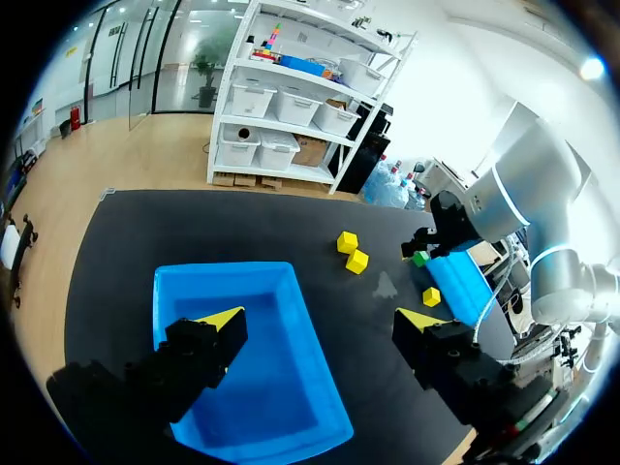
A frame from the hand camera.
**In this picture, how far from the camera is pixel (396, 215) in inches?**
Looks like 24.3 inches.

**I need the depth offset of pixel (302, 94) relative to pixel (450, 225), please. Give it in inches.**
37.8 inches farther.

**Estimate, in the real 3D scene, the distance from pixel (436, 137) to pixel (396, 215). Give it in inches.**
That's roughly 99.4 inches.

**Roughly how far is pixel (450, 225) from pixel (219, 331) in the actual scene in inches?**
Close to 13.6 inches.

**camera distance: pixel (219, 331) less than pixel (449, 107)? Reply YES or NO.**
YES.

